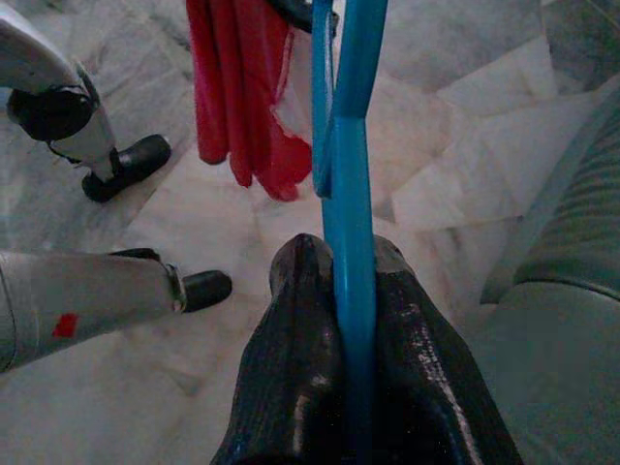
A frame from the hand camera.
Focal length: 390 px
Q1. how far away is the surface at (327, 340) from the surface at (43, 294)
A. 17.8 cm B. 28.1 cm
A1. B. 28.1 cm

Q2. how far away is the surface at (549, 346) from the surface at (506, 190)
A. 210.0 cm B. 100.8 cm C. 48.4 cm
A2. C. 48.4 cm

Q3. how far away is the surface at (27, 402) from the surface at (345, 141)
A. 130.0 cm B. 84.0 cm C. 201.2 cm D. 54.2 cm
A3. B. 84.0 cm

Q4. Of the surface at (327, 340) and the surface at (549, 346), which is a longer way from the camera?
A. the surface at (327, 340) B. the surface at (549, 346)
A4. B. the surface at (549, 346)

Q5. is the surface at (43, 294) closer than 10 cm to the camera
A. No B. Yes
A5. A. No

